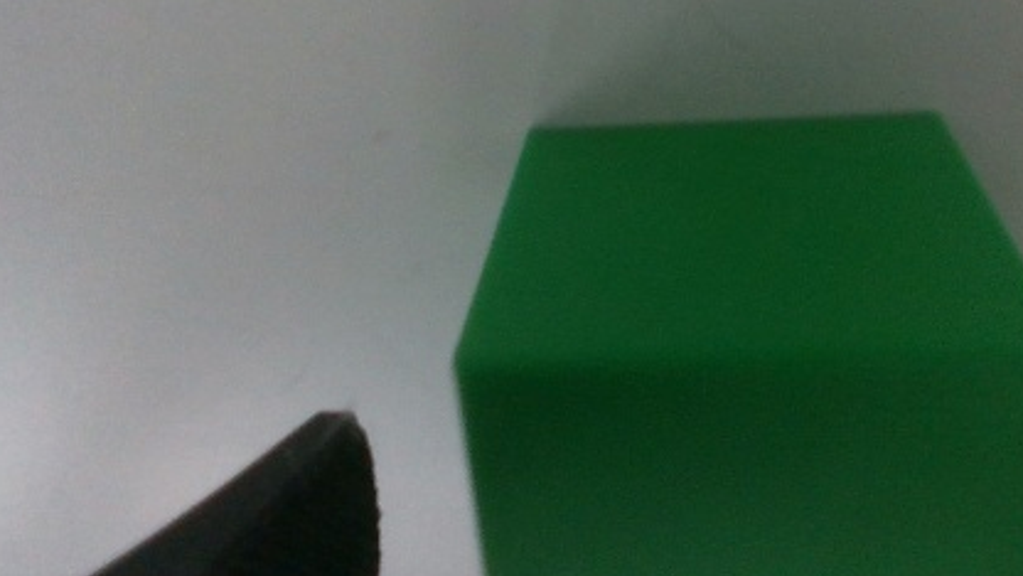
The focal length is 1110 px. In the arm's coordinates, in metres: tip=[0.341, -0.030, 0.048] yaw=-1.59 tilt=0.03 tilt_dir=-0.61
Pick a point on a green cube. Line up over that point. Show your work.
Green cube: at (753, 372)
Spot straight below the gripper: (708, 504)
Offset right in the picture: about 0.003 m
Offset up in the picture: about 0.026 m
Picture right, in the arm's axes = (cos(yaw), sin(yaw)) = (cos(-1.59), sin(-1.59)) = (-0.019, -1.000)
Picture up, in the arm's axes = (-sin(yaw), cos(yaw)) = (1.000, -0.019)
Move = offset right * picture right + offset up * picture up = 0.003 * (-0.019, -1.000) + 0.026 * (1.000, -0.019) = (0.026, -0.003) m
New position = tip + move = (0.341, -0.030) + (0.026, -0.003) = (0.367, -0.033) m
Distance to move = sqrt(0.026^2 + (-0.003)^2) = 0.026 m
Lined up before the move (within 0.02 m)? 0.026 >= 0.02, so no
